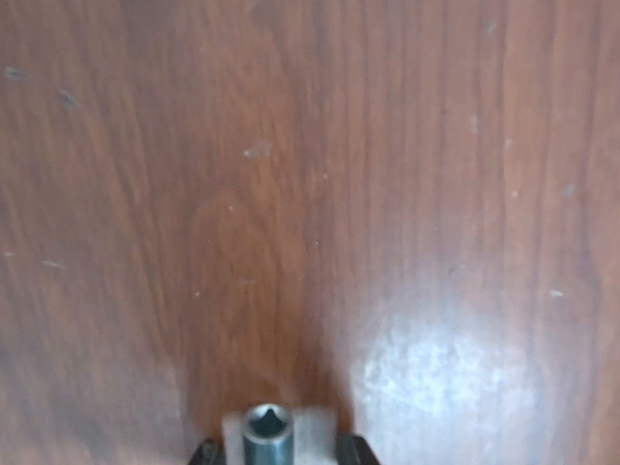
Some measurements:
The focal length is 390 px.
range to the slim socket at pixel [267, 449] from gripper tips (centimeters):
0.8
